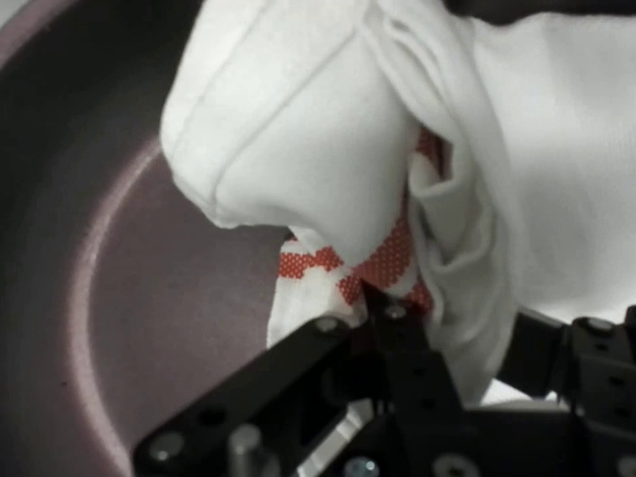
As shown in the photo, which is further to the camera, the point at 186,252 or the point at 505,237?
the point at 186,252

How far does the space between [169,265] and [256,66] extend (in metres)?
0.108

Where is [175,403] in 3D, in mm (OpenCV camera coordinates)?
(-65, 75, 222)

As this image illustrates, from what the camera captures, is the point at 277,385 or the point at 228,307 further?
the point at 228,307

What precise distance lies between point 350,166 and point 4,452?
0.181 m

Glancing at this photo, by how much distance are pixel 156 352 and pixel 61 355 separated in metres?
0.040

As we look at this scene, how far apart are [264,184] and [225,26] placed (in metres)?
0.042

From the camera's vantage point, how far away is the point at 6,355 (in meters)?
0.198

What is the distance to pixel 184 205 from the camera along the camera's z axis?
19.7cm

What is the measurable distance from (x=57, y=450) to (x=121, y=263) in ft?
0.280

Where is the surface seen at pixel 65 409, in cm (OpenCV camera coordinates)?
(-11.0, 7.5, 21.3)

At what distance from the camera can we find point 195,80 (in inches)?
5.12

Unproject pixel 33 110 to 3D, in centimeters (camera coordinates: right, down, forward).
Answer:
(-10.3, -4.6, 17.7)

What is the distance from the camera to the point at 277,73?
12.4cm

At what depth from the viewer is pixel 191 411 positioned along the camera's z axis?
0.095 meters

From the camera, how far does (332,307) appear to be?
0.141 m

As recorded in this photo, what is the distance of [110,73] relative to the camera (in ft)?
0.592

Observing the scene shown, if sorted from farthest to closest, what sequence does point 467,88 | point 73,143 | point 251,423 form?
point 73,143 → point 467,88 → point 251,423

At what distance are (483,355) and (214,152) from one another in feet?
0.296

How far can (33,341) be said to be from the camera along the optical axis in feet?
0.672

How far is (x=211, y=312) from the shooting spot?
8.27 inches

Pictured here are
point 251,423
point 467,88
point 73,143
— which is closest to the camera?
point 251,423

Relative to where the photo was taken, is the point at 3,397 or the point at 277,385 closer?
the point at 277,385
